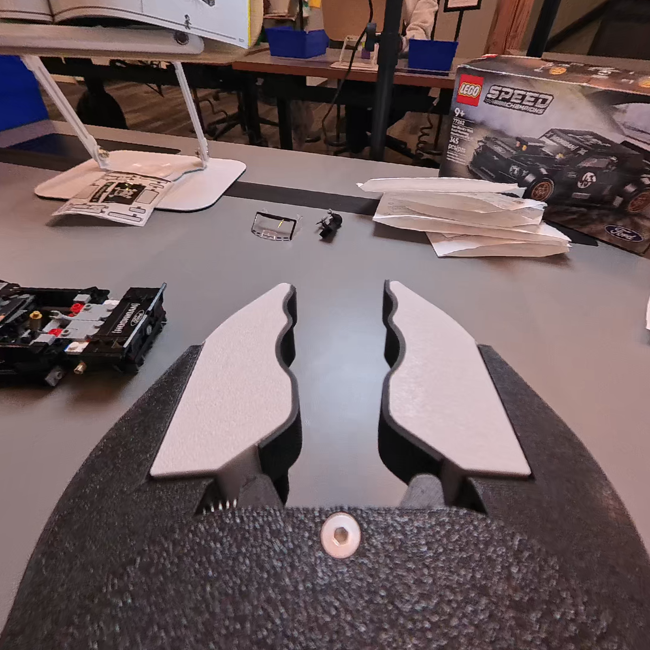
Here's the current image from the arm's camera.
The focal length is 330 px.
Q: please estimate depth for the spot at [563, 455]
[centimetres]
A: ~6.4 cm
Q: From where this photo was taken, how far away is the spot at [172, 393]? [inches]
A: ~3.2 in
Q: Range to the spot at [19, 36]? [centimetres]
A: ~29.4 cm
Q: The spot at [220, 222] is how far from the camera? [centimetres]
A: ~37.1 cm
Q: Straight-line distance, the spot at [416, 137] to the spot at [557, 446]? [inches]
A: ~133.9 in
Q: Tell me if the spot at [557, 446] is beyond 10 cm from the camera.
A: No
